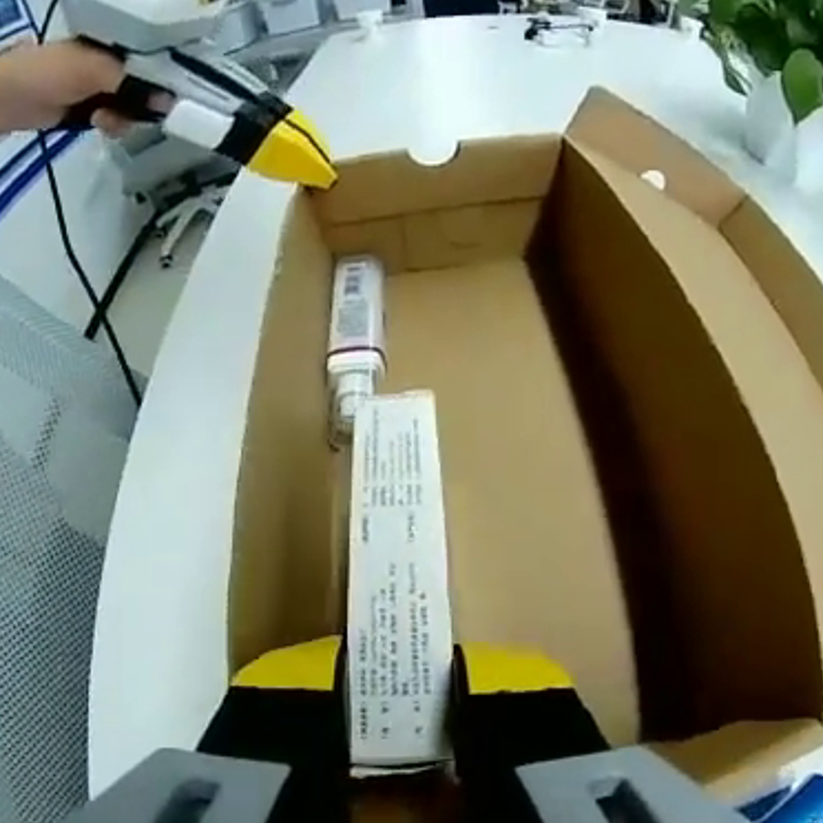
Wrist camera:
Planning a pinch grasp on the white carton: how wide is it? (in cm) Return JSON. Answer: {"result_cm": 3}
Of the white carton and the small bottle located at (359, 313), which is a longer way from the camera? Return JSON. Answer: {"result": "small bottle"}
